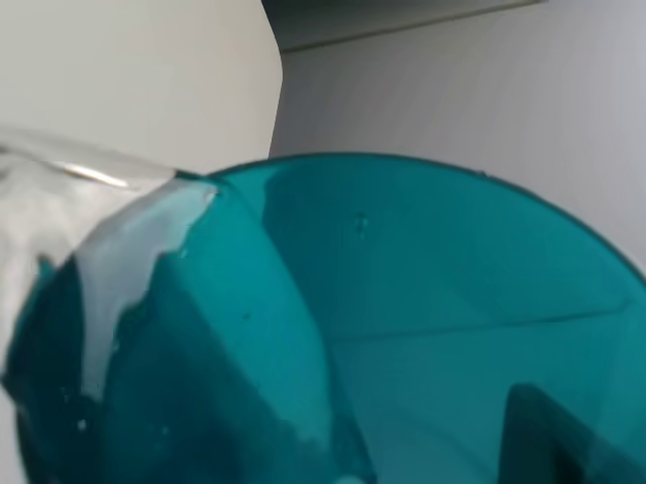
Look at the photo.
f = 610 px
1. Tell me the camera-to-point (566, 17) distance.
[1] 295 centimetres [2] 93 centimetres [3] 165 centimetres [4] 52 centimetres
[4]
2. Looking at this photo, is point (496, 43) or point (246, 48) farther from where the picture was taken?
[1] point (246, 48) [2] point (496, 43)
[2]
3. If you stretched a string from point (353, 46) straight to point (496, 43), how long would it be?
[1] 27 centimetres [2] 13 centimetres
[2]
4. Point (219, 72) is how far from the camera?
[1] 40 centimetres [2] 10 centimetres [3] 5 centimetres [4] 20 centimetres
[1]
